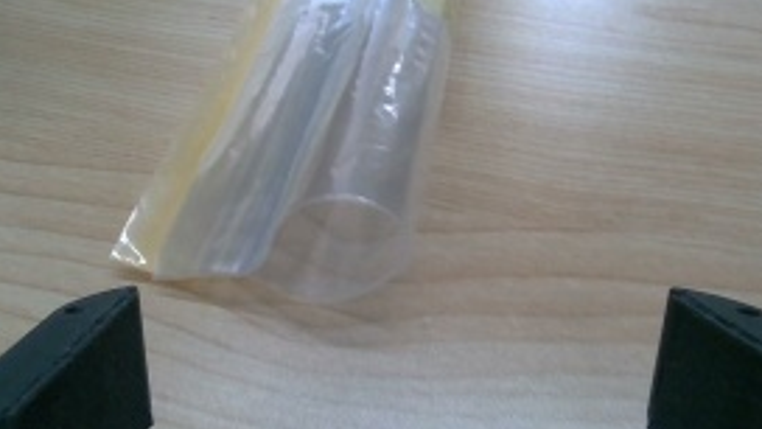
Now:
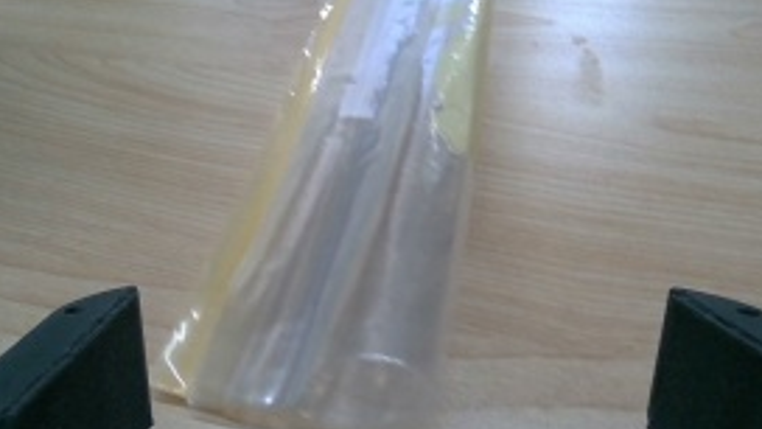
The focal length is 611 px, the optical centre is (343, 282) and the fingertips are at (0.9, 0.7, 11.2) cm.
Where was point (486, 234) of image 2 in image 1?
[461, 116]
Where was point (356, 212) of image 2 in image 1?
[327, 91]
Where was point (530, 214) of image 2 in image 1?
[509, 97]
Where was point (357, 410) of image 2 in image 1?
[327, 282]
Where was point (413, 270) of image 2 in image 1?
[385, 144]
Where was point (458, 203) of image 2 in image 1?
[430, 79]
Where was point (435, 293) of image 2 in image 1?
[406, 166]
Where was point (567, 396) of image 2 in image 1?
[545, 266]
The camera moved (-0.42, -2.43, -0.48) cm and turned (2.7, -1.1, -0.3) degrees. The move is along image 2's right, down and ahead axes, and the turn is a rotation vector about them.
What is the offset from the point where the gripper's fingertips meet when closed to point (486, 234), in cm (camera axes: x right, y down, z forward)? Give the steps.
Match in image 1: (461, 116)
Lens distortion: small
With the camera's turn undone = (461, 116) rotated by (-2.7, 1.1, 0.3) degrees = (473, 147)
Parallax in y = 147 - 234 = -87 px
Pixels from centre = 147 - 282 = -135 px
Depth = (focal length · move down - pixels from centre · move ahead) / parallax = (611 · (-2.43) - (-135) · (-0.48)) / (-87) = (-1484.73 - 64.8) / (-87) = -1549.53 / (-87) = 17.8 cm
Right of the camera = (x - centre x) · depth / focal length = (486 - 343) · 17.8 / 611 = 4.2 cm
Down from the camera = (y - centre y) · depth / focal length = (234 - 282) · 17.8 / 611 = -1.4 cm
Offset = (right, down, depth) - fingertips = (4.2, -1.4, 17.8) - (0.9, 0.7, 11.2) = (3.3, -2.1, 6.6) cm
If I closed now, would that point be between the fingertips? no
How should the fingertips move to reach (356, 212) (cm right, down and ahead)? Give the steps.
Match in image 1: (327, 91)
Lens distortion: small
With the camera's turn undone = (327, 91) rotated by (-2.7, 1.1, 0.3) degrees = (340, 122)
Parallax in y = 122 - 212 = -90 px
Pixels from centre = 122 - 282 = -160 px
Depth = (focal length · move down - pixels from centre · move ahead) / parallax = (611 · (-2.43) - (-160) · (-0.48)) / (-90) = (-1484.73 - 76.8) / (-90) = -1561.53 / (-90) = 17.4 cm
Right of the camera = (x - centre x) · depth / focal length = (356 - 343) · 17.4 / 611 = 0.4 cm
Down from the camera = (y - centre y) · depth / focal length = (212 - 282) · 17.4 / 611 = -2.0 cm
Offset = (right, down, depth) - fingertips = (0.4, -2.0, 17.4) - (0.9, 0.7, 11.2) = (-0.5, -2.7, 6.2) cm
If I closed now, would that point be between the fingertips? no
